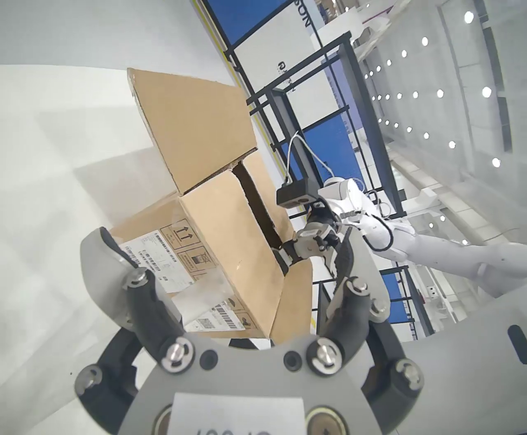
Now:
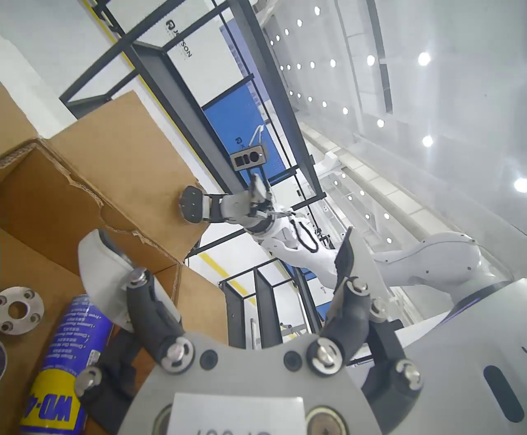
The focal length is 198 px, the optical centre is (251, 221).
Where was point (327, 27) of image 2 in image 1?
[435, 59]
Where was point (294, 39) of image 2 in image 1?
[397, 69]
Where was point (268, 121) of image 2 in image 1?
[358, 149]
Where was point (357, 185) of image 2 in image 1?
[459, 232]
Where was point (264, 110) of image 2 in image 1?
[354, 138]
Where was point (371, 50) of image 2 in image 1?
[487, 82]
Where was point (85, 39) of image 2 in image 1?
[218, 77]
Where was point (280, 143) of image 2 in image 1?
[368, 171]
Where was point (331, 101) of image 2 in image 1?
[435, 133]
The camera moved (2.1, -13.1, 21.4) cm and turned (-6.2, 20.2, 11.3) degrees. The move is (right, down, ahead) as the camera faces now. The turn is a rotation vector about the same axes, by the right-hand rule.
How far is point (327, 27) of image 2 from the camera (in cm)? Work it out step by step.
Match in image 1: (435, 59)
Lens distortion: too large to triangulate
Depth ≈ 402.9 cm
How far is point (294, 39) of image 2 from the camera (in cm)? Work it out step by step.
Match in image 1: (397, 69)
Lens distortion: too large to triangulate
Depth ≈ 490.7 cm
